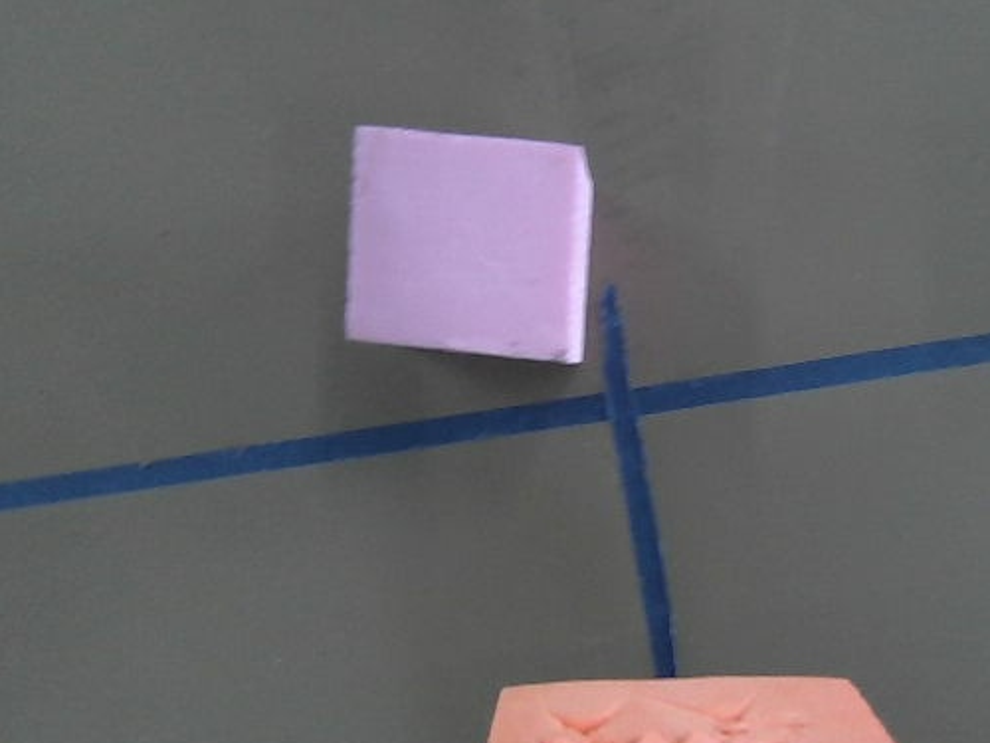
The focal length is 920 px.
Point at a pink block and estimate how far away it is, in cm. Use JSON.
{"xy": [468, 236], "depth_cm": 25.2}
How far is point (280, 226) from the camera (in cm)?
31.1
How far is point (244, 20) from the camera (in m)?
0.31
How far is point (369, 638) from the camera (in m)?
0.32
